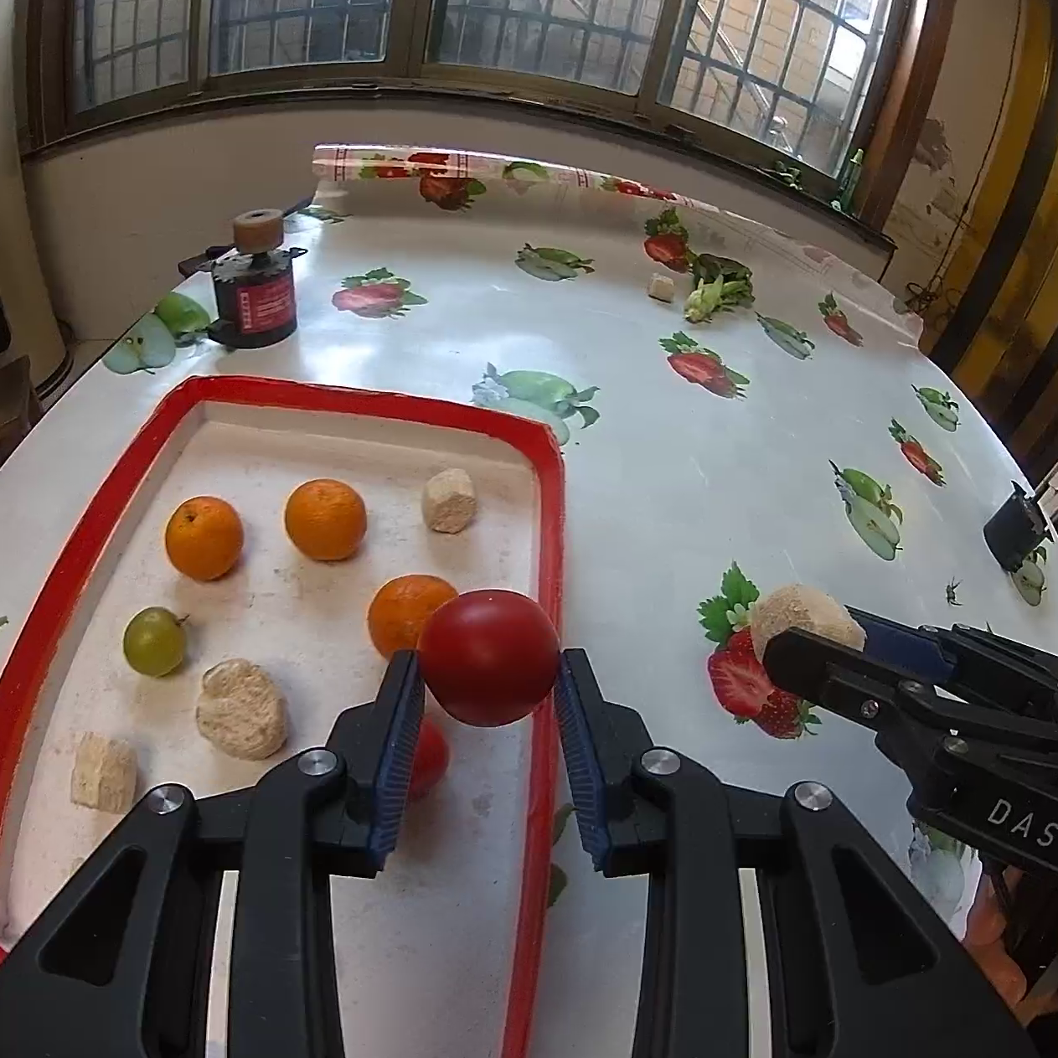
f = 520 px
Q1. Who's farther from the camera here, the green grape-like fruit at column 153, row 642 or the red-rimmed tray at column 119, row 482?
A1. red-rimmed tray

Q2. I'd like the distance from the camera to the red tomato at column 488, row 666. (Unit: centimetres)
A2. 10.7

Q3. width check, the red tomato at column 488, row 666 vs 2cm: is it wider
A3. yes

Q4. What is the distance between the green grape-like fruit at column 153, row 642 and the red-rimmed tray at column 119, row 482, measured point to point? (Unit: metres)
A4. 0.090

